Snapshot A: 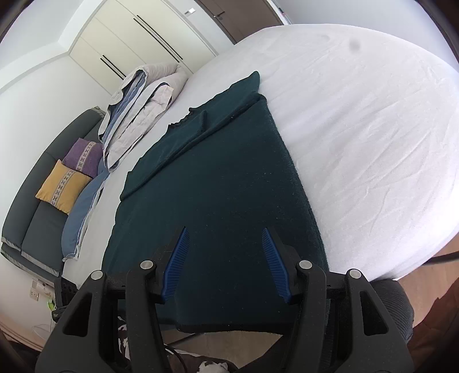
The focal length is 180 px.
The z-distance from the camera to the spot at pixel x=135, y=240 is 11.5 inches.
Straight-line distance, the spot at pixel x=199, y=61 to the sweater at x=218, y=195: 90.8 inches.
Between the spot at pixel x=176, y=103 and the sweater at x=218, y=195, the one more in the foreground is the sweater at x=218, y=195.
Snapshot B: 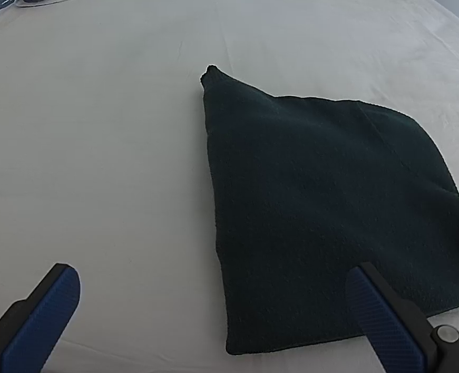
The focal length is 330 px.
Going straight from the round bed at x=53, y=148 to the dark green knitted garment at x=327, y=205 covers 11.1 inches.
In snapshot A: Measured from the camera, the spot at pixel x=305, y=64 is 10.7 inches away.
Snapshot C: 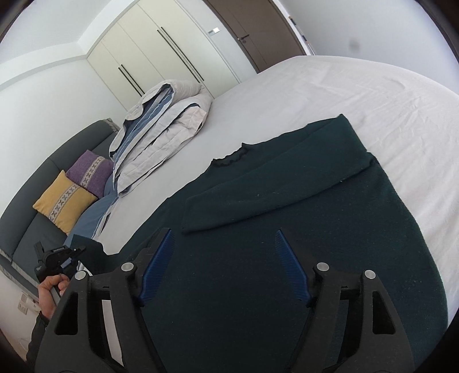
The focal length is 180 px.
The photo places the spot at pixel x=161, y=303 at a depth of 8.8 inches.
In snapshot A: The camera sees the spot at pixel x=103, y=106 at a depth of 76.1 inches.
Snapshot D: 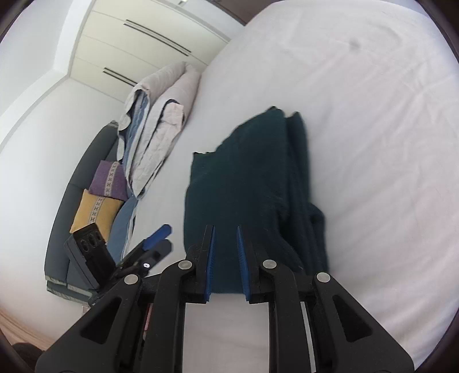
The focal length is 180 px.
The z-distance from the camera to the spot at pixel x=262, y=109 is 11.5 inches.
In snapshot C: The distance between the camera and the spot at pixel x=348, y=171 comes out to 7.9 inches.
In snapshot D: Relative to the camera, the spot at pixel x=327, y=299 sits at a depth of 2.0 inches.
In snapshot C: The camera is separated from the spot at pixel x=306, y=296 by 2.4 inches.
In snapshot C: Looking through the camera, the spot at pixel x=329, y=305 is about 1.9 inches away.
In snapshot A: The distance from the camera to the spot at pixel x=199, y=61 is 72.8 inches.
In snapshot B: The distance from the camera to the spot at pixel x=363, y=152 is 10.8 inches.
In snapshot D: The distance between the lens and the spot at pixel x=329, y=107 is 6.8 inches.
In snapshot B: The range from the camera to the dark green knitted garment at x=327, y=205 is 9.3 inches.
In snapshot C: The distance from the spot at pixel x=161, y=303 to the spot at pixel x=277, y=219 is 8.6 inches.
